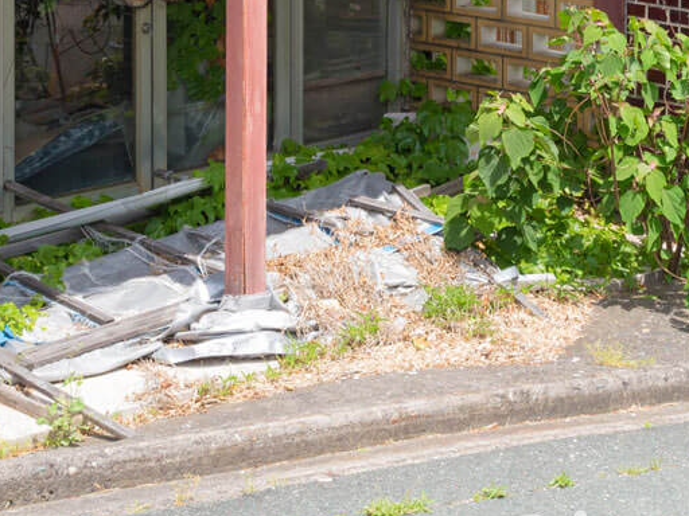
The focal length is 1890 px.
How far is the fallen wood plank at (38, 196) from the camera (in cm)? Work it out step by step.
Edge pixels: (3, 184), (70, 210)
True span ≈ 34.6 cm
Apparent span = √((70 − 3)² + (210 − 184)²) = 72 px
Distance from the camera = focal length × true span ÷ apparent span = 1890 × 34.6 ÷ 72 = 908.2 cm
